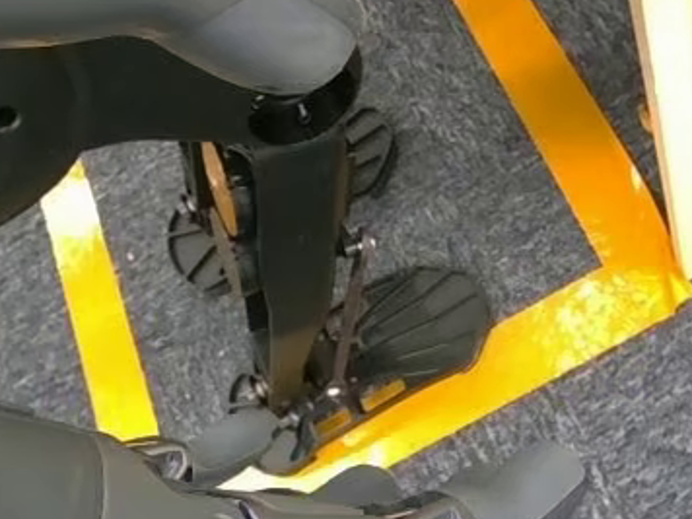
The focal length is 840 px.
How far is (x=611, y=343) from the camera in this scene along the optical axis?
78.8cm

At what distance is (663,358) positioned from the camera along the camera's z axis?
76.4cm

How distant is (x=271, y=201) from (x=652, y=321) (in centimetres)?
45.2

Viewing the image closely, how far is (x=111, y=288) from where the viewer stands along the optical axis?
3.473 feet

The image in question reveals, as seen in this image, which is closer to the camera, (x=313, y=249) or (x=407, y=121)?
(x=313, y=249)

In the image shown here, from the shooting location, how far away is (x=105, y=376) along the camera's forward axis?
101.7 cm

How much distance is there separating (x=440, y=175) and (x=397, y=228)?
0.075 metres

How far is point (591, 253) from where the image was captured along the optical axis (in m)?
0.826

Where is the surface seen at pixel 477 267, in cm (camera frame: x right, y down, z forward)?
(13.6, 0.8, 86.9)

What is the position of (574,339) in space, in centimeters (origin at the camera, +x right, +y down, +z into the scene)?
(22.0, 7.7, 80.3)

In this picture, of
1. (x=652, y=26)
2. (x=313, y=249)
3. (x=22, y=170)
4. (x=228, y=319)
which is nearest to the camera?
(x=22, y=170)

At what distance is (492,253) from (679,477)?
0.280 meters

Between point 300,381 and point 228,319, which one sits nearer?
point 300,381

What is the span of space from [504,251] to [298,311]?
319 mm

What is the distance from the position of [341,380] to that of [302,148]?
38.6 cm

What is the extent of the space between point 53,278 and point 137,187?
0.163 m

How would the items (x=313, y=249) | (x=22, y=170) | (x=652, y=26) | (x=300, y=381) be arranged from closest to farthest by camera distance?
(x=22, y=170), (x=652, y=26), (x=313, y=249), (x=300, y=381)

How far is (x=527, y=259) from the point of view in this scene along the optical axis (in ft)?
2.789

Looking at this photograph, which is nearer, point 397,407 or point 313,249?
point 313,249

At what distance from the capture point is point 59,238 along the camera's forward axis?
1121 millimetres

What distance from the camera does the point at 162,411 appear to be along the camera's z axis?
3.184 feet

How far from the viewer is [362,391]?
842 mm

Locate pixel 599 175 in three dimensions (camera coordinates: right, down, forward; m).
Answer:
(0.259, -0.085, 0.852)
